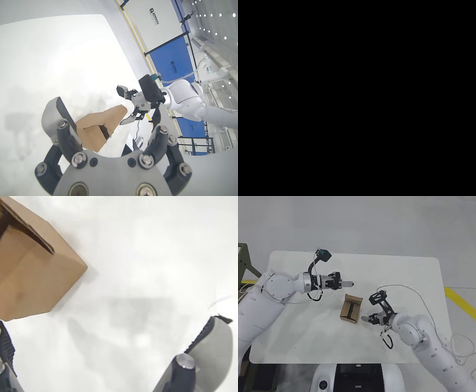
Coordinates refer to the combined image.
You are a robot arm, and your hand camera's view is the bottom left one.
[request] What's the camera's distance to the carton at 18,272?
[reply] 134 mm.
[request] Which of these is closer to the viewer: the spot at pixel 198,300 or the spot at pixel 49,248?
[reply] The spot at pixel 49,248.
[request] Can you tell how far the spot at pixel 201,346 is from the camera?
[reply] 91 mm.
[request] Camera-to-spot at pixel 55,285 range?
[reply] 173 mm.
